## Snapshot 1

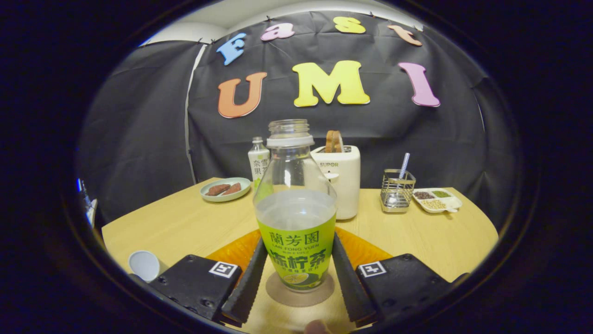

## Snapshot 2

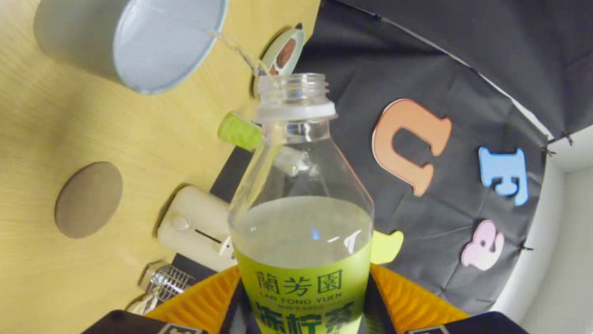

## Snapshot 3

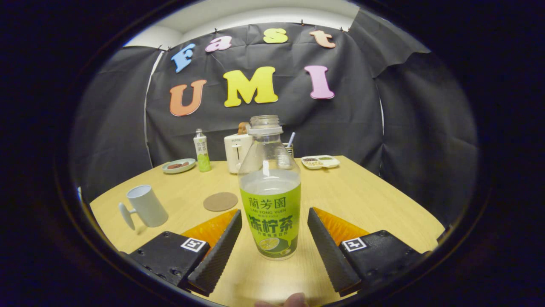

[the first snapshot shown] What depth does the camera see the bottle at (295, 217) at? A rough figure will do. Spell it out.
Ten centimetres

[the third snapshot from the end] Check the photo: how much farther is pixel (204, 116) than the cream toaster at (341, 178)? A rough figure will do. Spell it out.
Thirty-nine centimetres

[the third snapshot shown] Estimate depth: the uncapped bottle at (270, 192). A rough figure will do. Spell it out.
Twelve centimetres

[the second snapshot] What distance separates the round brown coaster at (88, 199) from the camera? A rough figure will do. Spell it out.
Twenty-two centimetres

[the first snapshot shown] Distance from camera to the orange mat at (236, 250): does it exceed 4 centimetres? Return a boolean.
True

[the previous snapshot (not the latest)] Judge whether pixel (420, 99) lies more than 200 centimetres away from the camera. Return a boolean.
False

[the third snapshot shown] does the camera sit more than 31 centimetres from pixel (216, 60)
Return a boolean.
True

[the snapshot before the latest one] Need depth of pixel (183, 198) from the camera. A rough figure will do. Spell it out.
Forty-four centimetres

